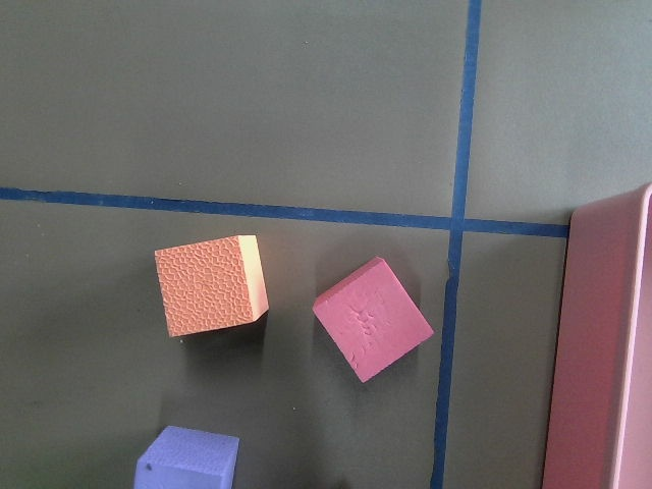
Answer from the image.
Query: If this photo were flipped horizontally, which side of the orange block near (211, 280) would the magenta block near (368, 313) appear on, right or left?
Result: Left.
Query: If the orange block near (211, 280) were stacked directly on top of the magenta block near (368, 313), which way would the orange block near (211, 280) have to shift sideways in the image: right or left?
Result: Right.
